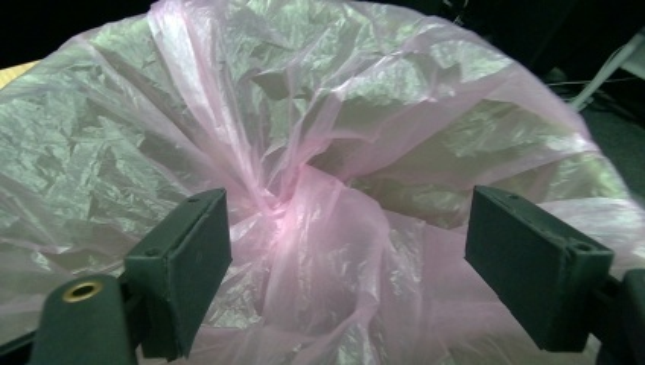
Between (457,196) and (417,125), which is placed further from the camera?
(457,196)

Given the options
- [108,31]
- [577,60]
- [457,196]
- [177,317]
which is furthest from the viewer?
[577,60]

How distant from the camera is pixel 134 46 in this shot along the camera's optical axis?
0.134 m

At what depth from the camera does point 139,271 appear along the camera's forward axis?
61 mm

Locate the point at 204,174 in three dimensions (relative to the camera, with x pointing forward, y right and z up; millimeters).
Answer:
(138, -49, 3)

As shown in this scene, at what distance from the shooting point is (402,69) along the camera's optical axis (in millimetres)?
125

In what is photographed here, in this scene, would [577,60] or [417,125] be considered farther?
[577,60]

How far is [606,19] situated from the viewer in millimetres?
1432

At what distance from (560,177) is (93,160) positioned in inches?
6.83

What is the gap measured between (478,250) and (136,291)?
85 mm

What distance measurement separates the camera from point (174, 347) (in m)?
0.065

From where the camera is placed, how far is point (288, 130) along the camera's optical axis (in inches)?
5.49

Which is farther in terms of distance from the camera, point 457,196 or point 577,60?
point 577,60

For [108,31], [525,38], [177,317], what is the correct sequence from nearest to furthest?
[177,317]
[108,31]
[525,38]

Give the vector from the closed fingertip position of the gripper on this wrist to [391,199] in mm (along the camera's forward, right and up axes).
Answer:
(57, 27, -2)

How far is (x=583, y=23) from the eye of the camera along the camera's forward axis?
140.7 centimetres

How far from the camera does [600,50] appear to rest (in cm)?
148.0

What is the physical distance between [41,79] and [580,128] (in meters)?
0.200

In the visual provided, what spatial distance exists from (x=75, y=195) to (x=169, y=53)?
0.067 m

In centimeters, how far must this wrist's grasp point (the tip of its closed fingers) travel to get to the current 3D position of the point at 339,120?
3.9

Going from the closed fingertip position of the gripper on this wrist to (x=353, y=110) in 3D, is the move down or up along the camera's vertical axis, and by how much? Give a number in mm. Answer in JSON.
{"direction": "up", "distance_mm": 35}

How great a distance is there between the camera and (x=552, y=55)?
1.597 m

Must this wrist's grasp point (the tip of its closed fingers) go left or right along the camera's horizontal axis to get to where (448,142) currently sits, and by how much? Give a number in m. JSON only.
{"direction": "right", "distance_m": 0.047}

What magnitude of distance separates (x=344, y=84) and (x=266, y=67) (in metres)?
0.034

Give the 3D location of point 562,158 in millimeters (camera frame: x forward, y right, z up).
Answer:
(128, 93, 9)

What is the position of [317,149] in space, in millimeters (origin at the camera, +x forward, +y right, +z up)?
(145, -2, 14)

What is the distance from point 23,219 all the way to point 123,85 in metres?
0.058
